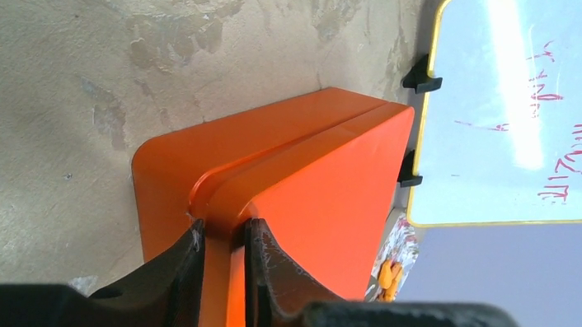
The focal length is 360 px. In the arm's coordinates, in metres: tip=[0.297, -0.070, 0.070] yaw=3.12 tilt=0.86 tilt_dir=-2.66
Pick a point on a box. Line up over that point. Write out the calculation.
Box: at (309, 189)
Spot straight below the gripper: (145, 172)
Offset right in the image ≈ 0.044 m
Offset up in the image ≈ 0.003 m
Image right, in the arm's axes = (cos(yaw), sin(yaw)) = (cos(3.12), sin(3.12)) = (-1.000, 0.022)
Image up, in the arm's axes = (-sin(yaw), cos(yaw)) = (-0.022, -1.000)
Move = offset right × image right + offset up × image up = 0.044 × (-1.000, 0.022) + 0.003 × (-0.022, -1.000) = (-0.044, -0.002) m
Goal = tip + move = (0.297, -0.070) + (-0.044, -0.002) = (0.253, -0.072) m
Length of the move = √((-0.044)² + (-0.002)²) = 0.044 m
Lined up before the move (within 0.02 m)? 0.044 ≥ 0.02, so no
